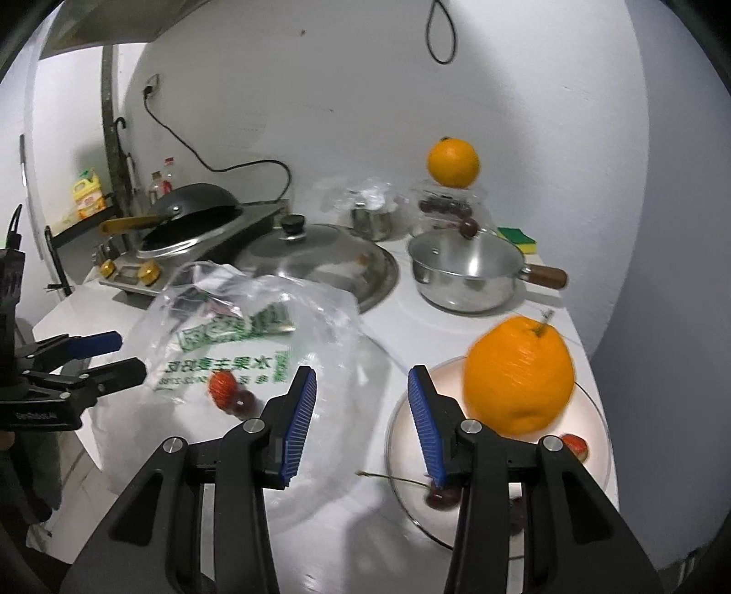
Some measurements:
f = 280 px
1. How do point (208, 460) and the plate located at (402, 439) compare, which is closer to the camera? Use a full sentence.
In this photo, of point (208, 460) and the plate located at (402, 439), the one closer to the camera is point (208, 460).
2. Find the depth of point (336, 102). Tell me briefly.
The distance between the lens and point (336, 102) is 53.5 centimeters.
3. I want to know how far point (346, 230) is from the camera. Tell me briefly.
From the lens, point (346, 230) is about 48.5 centimeters away.
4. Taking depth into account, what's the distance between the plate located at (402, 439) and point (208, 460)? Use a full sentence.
Taking depth into account, the plate located at (402, 439) and point (208, 460) are 16.2 centimeters apart.
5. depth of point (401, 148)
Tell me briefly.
The range from the camera to point (401, 148) is 55.8 centimeters.
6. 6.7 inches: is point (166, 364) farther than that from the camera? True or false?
True.
